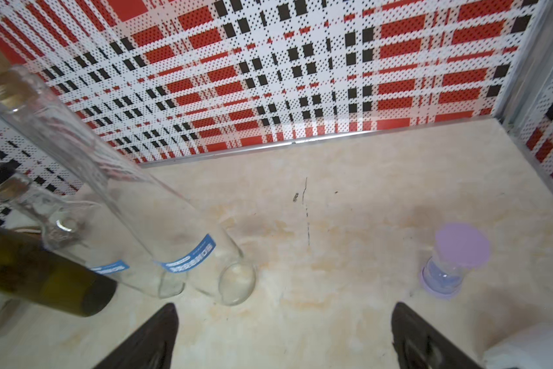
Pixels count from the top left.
(1) Forward distance along the gripper's pointing direction, fingertips to the spot at [541, 353]? (in millimeters) Leave out the unit.
Solution: 42
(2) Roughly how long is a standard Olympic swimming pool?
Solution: 50 metres
(3) What's the planar correction from the current tool axis to the spot at [541, 353]? (in millimeters)
Solution: right by 206, then down by 96
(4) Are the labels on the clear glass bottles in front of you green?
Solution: No, they're blue and white.
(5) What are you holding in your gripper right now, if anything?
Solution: Nothing
(6) What's the straight-line gap from fingertip to the purple-lidded jar at [454, 261]? (in millimeters) Leave out the unit.
Solution: 203
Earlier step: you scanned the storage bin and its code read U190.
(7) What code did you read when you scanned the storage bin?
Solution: U190
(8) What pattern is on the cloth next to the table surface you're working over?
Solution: Red, black and white plaid.
